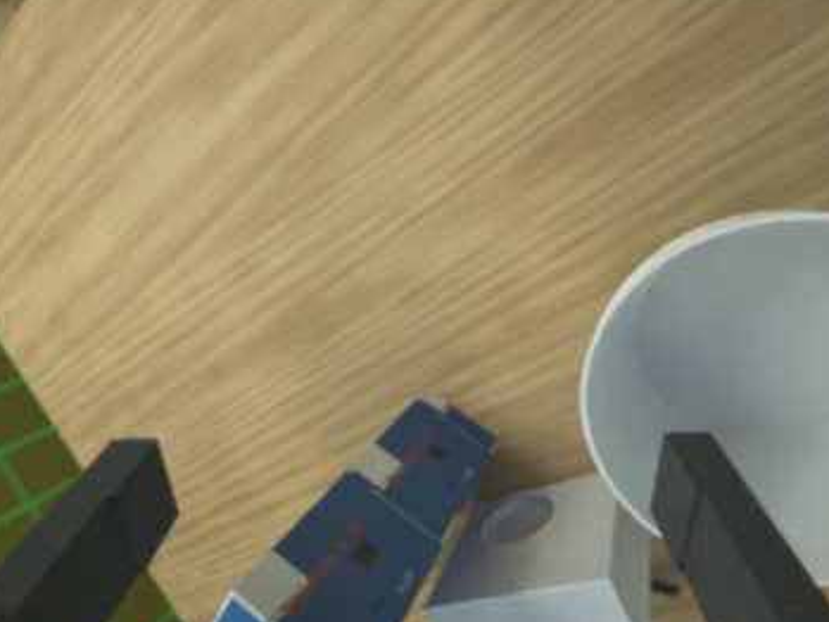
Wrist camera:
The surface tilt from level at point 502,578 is 90°.
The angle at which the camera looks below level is 62°.
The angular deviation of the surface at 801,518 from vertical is 7°.
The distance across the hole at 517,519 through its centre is 1.4 inches.
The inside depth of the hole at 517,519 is 0.2 inches.
